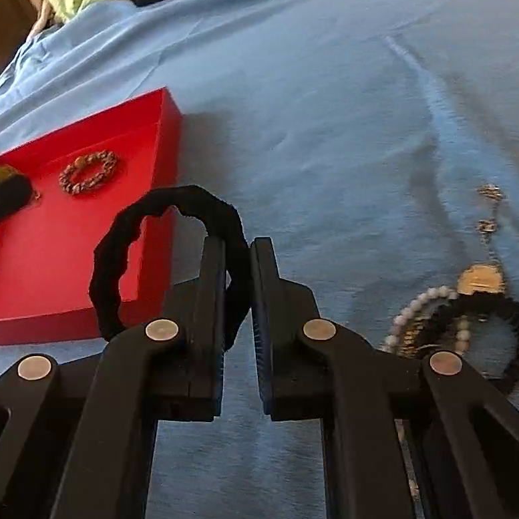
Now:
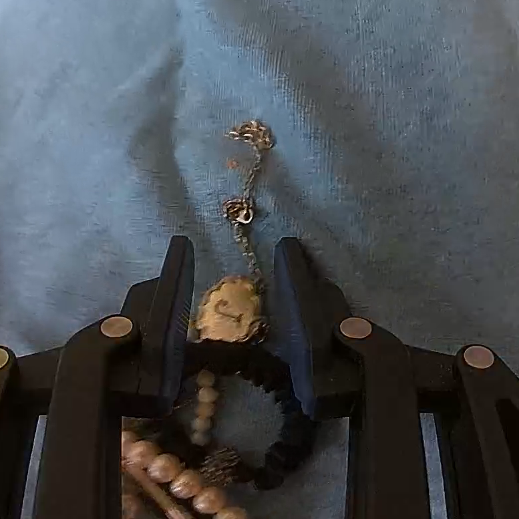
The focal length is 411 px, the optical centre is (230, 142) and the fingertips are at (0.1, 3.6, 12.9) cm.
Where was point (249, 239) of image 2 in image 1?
[490, 245]
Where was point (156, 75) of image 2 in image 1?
[418, 149]
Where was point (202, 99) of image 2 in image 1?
[455, 168]
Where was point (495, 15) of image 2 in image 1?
out of view
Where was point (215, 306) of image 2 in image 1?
[470, 279]
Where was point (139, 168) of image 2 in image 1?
[413, 201]
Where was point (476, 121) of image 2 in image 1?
out of view
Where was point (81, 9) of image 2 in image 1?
[336, 91]
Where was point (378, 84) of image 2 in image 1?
out of view
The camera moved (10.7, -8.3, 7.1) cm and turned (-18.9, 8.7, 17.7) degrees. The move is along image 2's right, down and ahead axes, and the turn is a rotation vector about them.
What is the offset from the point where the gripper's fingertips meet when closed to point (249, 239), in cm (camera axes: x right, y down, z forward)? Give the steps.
Same point in image 1: (490, 245)
Lens distortion: significant, but it mostly cancels in the depth
Corrected for the turn = (490, 245) rotated by (18.9, -8.7, -17.7) degrees = (408, 38)
Disparity in y = 38 - 239 = -201 px
Pixels from centre = 38 - 142 = -104 px
Depth = (focal length × move down - pixels from centre × move ahead) / disparity = (411 × (-8.3) - (-104) × 7.1) / (-201) = (-3411.3 - (-738.4)) / (-201) = -2672.9 / (-201) = 13.3 cm
Right of the camera = (x - centre x) × depth / focal length = (249 - 230) × 13.3 / 411 = 0.6 cm
Down from the camera = (y - centre y) × depth / focal length = (239 - 142) × 13.3 / 411 = 3.1 cm
From the fingertips = (right, down, depth) - fingertips = (0.6, 3.1, 13.3) - (0.1, 3.6, 12.9) = (0.5, -0.5, 0.4) cm
Between the fingers? yes
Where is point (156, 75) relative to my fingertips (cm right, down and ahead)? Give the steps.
Same point in image 1: (418, 149)
Lens distortion: too large to triangulate
Estimated depth ≈ 18.9 cm
Right of the camera ≈ -3.5 cm
Down from the camera ≈ -3.2 cm
From the fingertips = (right, down, depth) - fingertips = (-3.5, -3.2, 18.9) - (0.1, 3.6, 12.9) = (-3.6, -6.8, 6.0) cm
Between the fingers? no
